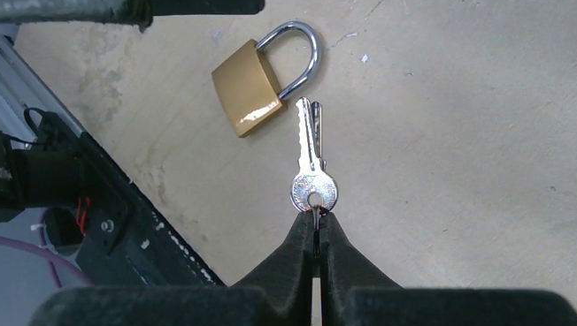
From where the camera is, is the thin keys located at x=311, y=152 the more distant one compared to the spot at pixel x=408, y=238?
A. No
B. Yes
Answer:
A.
In this picture, how far from the camera is the spot at pixel x=549, y=76?
A. 8.6 inches
B. 4.2 inches
Answer:
A.
Is the padlock located at x=257, y=81 less than 7.4 inches out from the lens?
A. Yes
B. No
Answer:
B.
Which is the closer of the two, the spot at pixel x=356, y=222 or the spot at pixel x=326, y=234?
A. the spot at pixel x=326, y=234
B. the spot at pixel x=356, y=222
Answer:
A.
